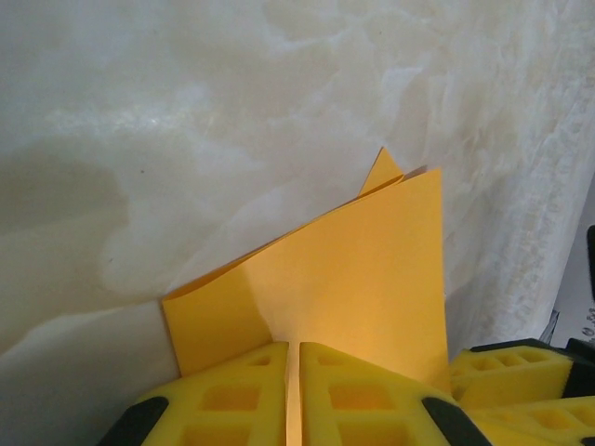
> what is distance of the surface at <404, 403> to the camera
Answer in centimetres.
6.3
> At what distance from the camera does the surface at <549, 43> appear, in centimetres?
18.8
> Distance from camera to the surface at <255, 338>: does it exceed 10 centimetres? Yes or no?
No
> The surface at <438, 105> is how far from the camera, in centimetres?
11.9
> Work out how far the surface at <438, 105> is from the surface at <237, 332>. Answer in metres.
0.095
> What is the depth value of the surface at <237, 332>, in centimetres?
8.0
